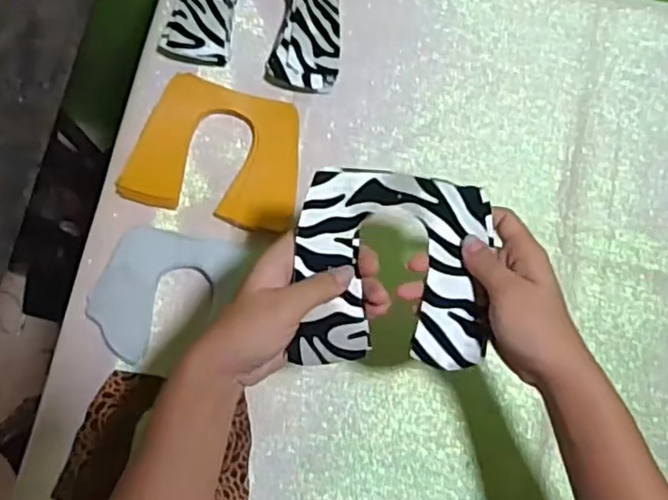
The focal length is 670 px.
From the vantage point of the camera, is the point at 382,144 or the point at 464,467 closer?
the point at 464,467

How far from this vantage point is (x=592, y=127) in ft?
2.13

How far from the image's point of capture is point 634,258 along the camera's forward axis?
0.62 metres

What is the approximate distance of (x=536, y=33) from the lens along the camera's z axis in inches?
26.20

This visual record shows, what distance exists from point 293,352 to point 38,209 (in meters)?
1.06

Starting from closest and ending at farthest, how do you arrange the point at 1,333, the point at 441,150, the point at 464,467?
the point at 464,467, the point at 441,150, the point at 1,333

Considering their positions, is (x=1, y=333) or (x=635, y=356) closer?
(x=635, y=356)

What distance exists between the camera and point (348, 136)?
64.3 centimetres

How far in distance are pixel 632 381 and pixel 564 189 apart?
7.25 inches

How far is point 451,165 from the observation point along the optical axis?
640 mm

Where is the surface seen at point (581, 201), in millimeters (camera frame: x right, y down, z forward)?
(232, -46, 633)

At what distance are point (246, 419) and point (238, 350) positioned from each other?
20.6 centimetres

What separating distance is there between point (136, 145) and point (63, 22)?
0.17 m

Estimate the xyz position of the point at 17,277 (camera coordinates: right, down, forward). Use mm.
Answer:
(-642, 56, 1365)

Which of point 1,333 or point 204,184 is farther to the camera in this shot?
point 1,333

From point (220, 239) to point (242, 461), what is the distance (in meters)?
0.20

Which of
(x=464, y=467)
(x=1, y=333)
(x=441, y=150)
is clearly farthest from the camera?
(x=1, y=333)

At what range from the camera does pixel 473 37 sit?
0.67 metres

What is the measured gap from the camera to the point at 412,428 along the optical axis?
59.2 cm

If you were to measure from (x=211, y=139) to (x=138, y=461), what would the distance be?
328mm

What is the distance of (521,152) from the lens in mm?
643

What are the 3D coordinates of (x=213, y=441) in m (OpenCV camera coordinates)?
(-0.074, 0.119, 0.417)

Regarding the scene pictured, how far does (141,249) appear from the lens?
0.60 m
